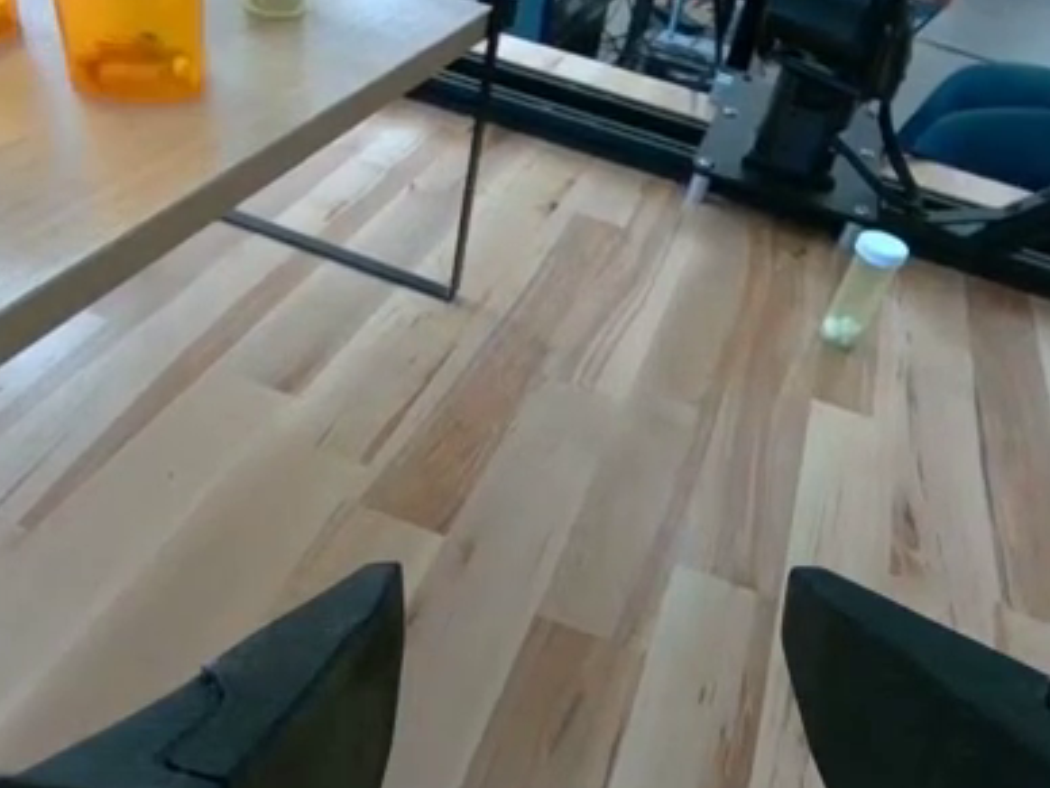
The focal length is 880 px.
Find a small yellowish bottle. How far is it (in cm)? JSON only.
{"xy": [883, 250], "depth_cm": 46.8}
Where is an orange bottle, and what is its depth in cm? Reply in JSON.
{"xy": [125, 1], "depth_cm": 23.8}
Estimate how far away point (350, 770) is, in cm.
8.2
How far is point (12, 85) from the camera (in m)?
0.25
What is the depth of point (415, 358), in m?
0.43
